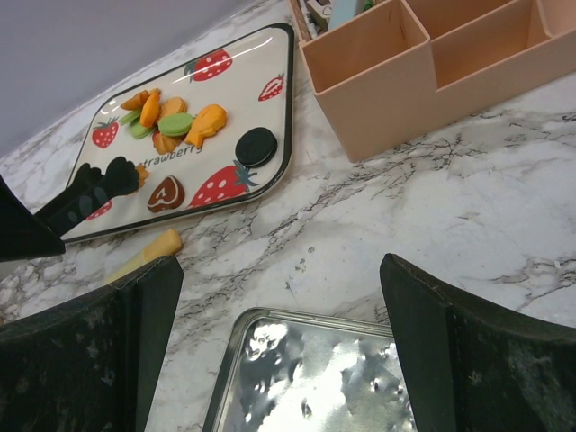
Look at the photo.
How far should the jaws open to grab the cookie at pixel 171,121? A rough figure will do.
About 4 cm.
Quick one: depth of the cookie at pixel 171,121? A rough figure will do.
About 44 cm.
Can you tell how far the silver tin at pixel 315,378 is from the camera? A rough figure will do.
About 25 cm.
